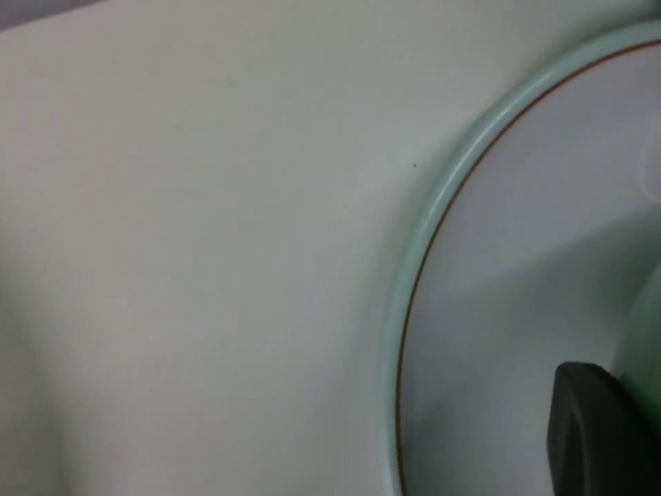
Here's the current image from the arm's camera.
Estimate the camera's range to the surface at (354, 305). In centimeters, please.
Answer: 14.5
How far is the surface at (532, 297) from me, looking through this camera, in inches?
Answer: 5.7
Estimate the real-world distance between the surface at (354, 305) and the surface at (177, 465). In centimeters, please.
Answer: 5.2
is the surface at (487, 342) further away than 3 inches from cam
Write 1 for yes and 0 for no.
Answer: 1
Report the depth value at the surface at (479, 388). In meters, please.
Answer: 0.145
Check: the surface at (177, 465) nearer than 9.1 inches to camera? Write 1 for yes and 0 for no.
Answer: 1
